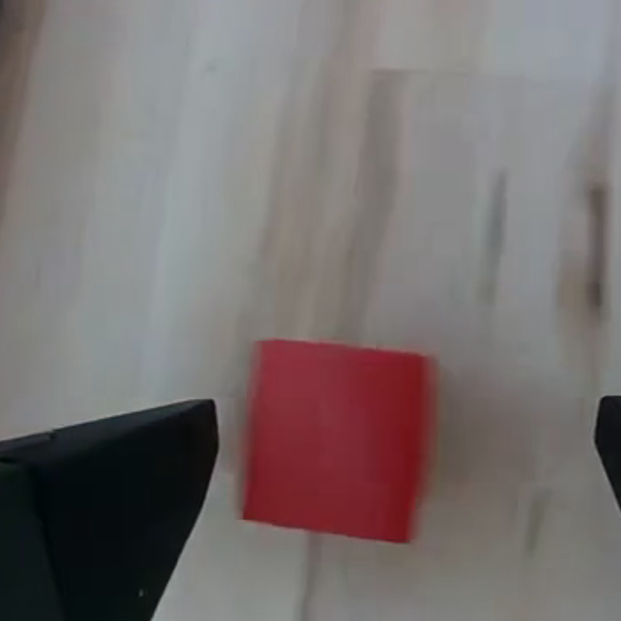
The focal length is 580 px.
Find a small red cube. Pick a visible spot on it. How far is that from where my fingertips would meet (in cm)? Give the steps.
Where the fingertips would meet: at (407, 425), depth ≈ 11.0 cm
Small red cube: at (341, 400), depth ≈ 9.1 cm
Forward = object depth - fingertip depth = 9.1 - 11.0 = -1.9 cm
Right of the fingertips ≈ -1.2 cm
Down from the fingertips ≈ -0.7 cm
Distance = √(forward² + right² + down²) = √((-1.9)² + (-1.2)² + (-0.7)²) = 2.4 cm
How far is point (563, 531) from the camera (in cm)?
11.2
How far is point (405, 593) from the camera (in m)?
0.115
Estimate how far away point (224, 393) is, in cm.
12.4
